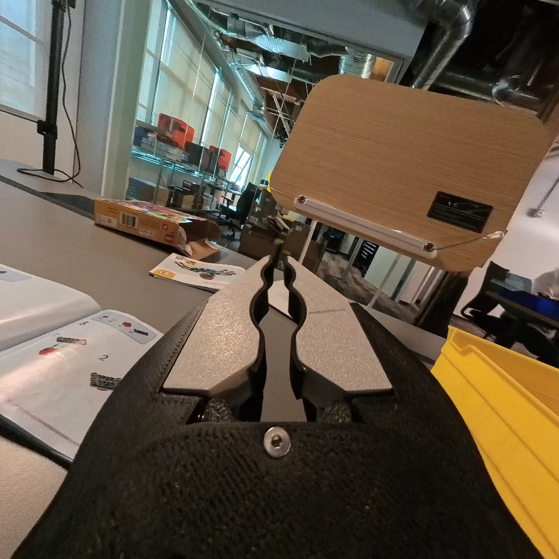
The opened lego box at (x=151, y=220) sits 41 centimeters from the camera.
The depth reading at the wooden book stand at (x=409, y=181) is 34 centimeters.
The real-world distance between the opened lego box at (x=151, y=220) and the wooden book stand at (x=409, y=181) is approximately 42 centimeters.
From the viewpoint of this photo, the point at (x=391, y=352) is 7 centimeters away.
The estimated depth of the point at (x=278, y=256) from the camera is 264 centimeters.
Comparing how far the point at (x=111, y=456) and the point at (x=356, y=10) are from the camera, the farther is the point at (x=356, y=10).
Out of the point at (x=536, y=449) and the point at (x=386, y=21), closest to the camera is the point at (x=536, y=449).
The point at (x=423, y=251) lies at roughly 31 centimeters from the camera.
